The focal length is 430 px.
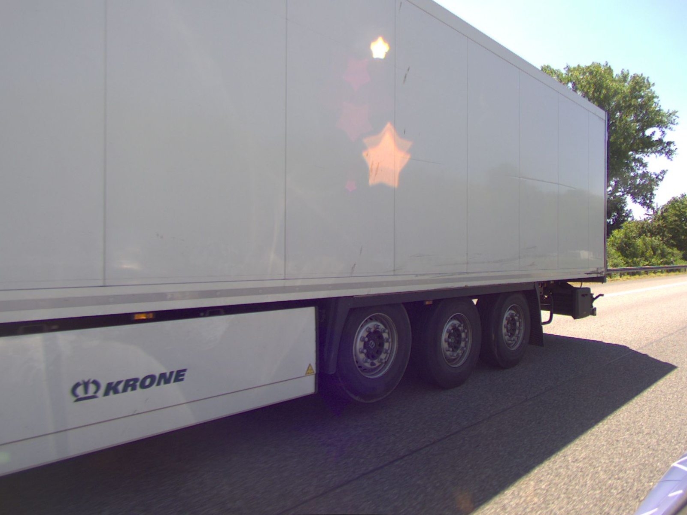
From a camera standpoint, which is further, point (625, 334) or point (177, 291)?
point (625, 334)

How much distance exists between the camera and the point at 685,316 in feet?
33.4

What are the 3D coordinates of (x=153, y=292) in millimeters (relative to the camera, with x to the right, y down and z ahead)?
(-1111, 199, 2486)

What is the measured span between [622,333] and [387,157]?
6604 millimetres

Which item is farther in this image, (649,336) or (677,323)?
(677,323)

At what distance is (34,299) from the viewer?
216cm

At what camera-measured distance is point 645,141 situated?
7392cm

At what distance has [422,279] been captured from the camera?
13.8ft

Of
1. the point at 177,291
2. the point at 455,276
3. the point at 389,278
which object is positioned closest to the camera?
the point at 177,291

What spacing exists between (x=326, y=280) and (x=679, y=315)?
10818mm

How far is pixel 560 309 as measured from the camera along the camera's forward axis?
7.31 m

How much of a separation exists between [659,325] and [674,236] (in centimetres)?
5556

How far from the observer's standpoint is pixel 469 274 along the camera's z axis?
186 inches

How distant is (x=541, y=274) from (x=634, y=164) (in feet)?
296

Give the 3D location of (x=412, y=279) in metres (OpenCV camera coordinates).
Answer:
(0.66, 0.20, 4.10)

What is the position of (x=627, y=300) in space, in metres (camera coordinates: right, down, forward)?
(8.99, 1.32, 13.50)

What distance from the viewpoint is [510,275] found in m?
5.34

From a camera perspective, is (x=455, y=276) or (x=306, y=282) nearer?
(x=306, y=282)

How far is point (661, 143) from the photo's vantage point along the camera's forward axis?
78.4 m

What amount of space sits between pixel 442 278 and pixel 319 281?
66.5 inches

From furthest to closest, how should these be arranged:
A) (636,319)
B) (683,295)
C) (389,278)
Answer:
(683,295) > (636,319) > (389,278)

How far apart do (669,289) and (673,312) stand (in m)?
9.03

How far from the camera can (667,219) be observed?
44251 mm
